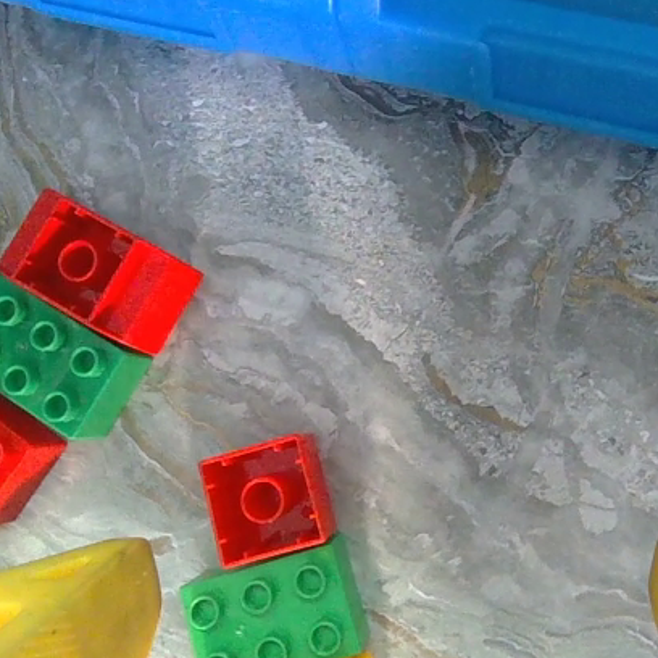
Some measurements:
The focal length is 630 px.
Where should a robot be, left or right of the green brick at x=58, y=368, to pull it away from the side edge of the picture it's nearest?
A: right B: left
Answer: A
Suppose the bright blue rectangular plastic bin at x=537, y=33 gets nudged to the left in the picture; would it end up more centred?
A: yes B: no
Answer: A
